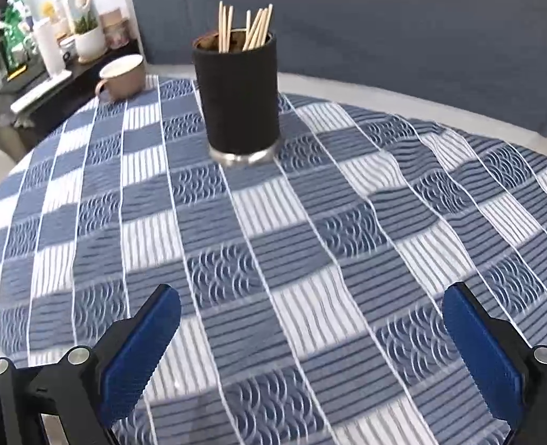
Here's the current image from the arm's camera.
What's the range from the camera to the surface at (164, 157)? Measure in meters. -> 0.474
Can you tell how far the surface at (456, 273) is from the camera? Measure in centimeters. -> 31.2
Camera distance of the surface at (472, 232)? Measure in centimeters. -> 34.3
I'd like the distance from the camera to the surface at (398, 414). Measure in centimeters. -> 23.2
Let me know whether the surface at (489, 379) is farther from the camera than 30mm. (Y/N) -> Y.
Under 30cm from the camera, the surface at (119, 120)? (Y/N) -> N.
